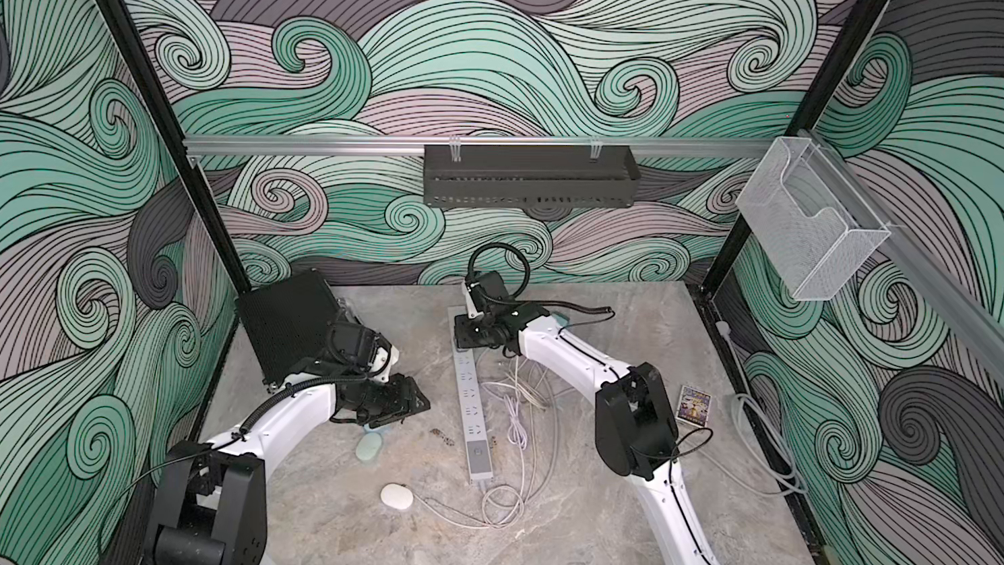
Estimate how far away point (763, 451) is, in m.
0.960
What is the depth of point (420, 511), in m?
0.878
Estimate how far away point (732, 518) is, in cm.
87.6
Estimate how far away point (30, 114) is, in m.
0.651
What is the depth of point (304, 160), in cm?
101.5
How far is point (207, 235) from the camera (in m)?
1.112
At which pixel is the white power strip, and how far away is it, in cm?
(478, 442), 93.4 cm
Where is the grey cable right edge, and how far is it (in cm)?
(766, 456), 96.2 cm
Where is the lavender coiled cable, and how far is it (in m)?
(517, 433), 0.952 m
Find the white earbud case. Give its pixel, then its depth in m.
(397, 495), 0.876 m
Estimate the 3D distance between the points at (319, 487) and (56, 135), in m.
0.681
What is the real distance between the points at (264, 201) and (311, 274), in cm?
19.6
